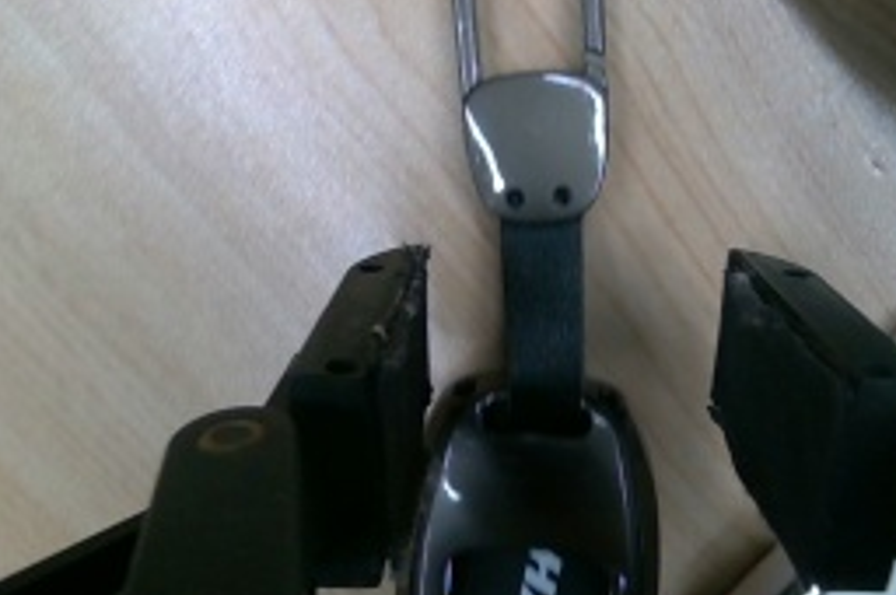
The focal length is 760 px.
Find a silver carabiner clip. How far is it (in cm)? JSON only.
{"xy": [533, 113], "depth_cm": 9.2}
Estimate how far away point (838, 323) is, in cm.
7.8
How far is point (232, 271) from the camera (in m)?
0.123
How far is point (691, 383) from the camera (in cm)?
12.4
